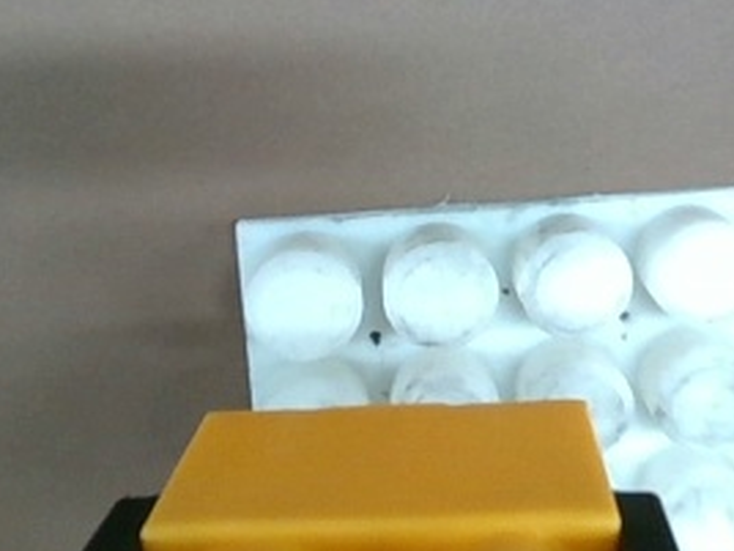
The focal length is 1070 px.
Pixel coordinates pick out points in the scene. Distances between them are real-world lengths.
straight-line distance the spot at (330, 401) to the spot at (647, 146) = 10 centimeters
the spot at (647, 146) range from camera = 26 centimeters
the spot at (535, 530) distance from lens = 14 centimeters
